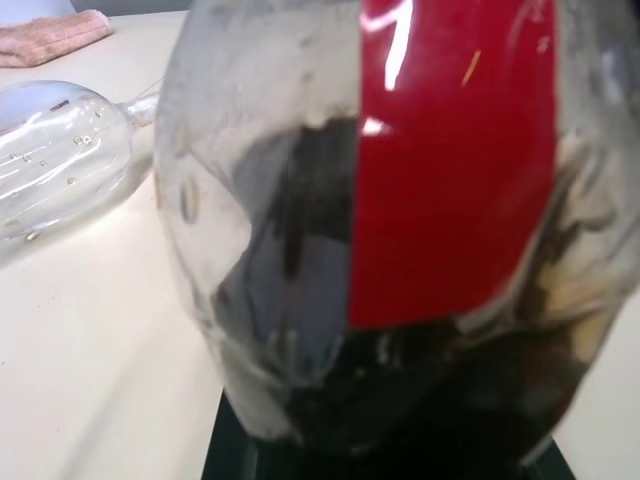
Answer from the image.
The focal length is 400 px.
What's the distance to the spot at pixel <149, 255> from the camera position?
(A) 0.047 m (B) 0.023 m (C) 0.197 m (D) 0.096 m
C
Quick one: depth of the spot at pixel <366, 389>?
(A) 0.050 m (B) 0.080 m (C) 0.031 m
B
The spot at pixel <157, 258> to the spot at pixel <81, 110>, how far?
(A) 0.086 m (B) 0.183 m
A
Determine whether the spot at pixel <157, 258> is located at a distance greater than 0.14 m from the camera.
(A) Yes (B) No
A
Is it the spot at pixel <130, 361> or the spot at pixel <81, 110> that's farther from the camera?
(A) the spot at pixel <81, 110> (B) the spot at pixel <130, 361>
A
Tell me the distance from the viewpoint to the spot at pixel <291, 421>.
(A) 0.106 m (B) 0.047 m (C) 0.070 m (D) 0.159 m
C
